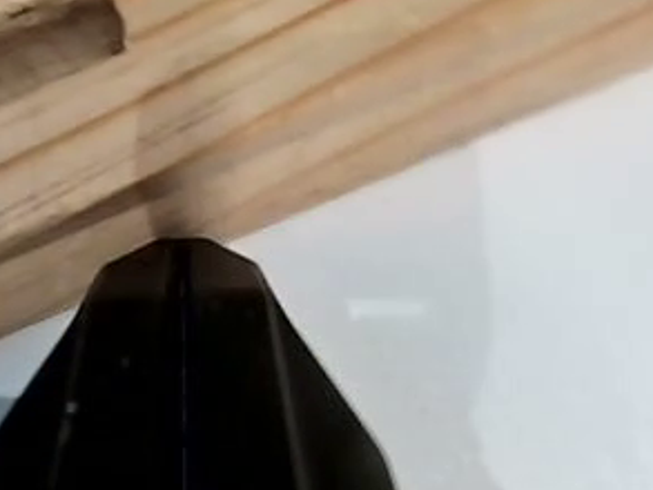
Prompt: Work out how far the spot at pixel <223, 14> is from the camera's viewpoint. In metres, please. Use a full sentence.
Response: The range from the camera to the spot at pixel <223, 14> is 0.087 m.

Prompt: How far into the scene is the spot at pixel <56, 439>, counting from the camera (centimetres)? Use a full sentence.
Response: Relative to the camera, the spot at pixel <56, 439> sits at a depth of 6.0 cm.

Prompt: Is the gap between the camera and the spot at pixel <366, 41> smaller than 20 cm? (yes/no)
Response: Yes

